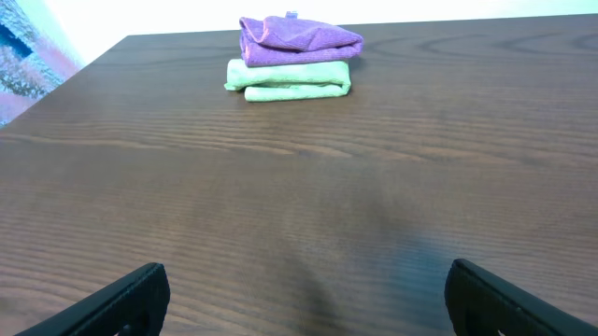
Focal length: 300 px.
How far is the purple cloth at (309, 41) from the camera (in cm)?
38.0
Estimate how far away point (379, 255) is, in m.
0.238
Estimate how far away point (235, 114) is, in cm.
39.8
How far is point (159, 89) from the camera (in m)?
0.473
